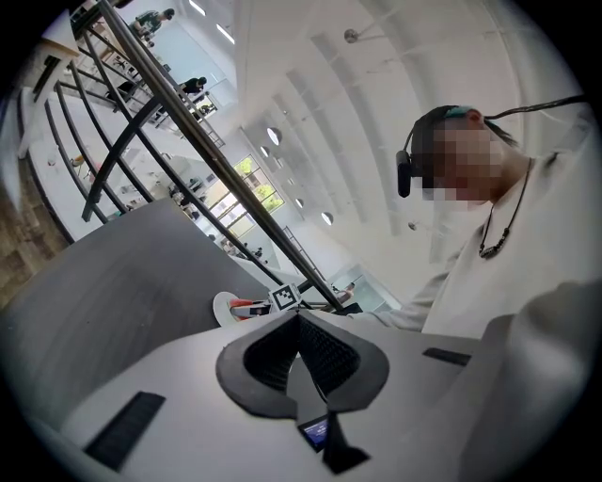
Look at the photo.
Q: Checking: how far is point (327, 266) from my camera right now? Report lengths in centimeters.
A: The camera is 467.1 centimeters from point (327, 266).
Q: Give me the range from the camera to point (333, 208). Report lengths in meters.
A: I'd estimate 5.400 meters.
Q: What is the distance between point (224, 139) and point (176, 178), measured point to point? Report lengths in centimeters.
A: I'd say 599.1 centimeters.
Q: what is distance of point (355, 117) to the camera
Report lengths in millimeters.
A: 2162 millimeters, roughly.
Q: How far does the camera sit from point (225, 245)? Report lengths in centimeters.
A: Looks like 615.0 centimeters.
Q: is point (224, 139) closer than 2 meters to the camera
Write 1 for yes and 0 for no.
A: 0
